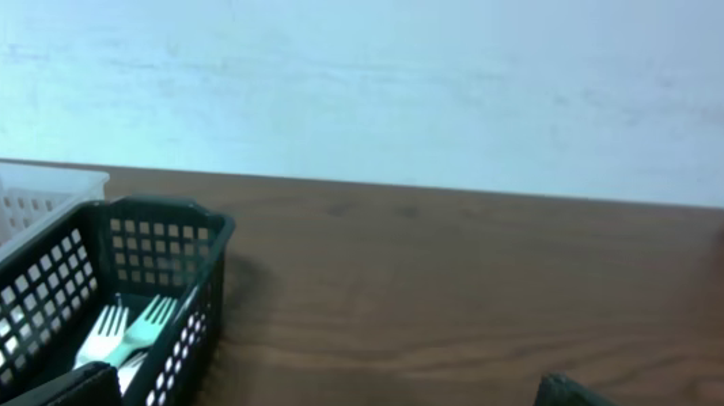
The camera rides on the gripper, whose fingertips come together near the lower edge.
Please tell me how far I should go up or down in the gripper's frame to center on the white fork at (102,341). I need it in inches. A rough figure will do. Move the gripper 5 in down.
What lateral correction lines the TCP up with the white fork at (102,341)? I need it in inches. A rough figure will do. 7 in to the left or so.
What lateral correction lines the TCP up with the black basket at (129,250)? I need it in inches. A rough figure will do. 6 in to the left or so.
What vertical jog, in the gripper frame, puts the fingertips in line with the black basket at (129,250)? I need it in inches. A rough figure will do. You'd move 3 in down.
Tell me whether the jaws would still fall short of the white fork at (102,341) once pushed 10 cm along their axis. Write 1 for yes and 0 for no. 1
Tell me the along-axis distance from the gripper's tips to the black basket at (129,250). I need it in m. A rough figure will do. Around 0.25 m to go.
